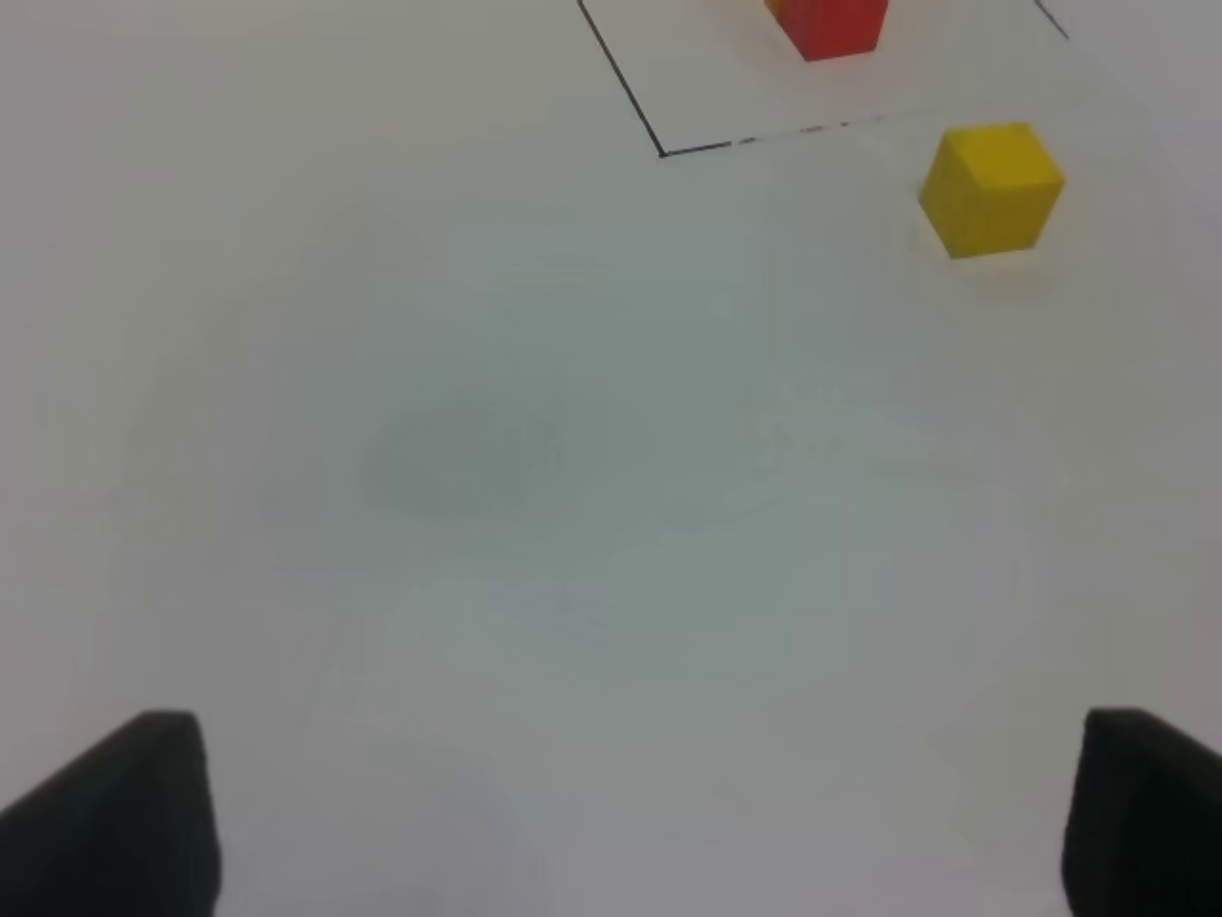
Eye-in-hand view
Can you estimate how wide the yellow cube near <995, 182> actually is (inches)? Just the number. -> 2.4
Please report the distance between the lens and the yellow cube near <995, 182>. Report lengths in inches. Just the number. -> 19.1
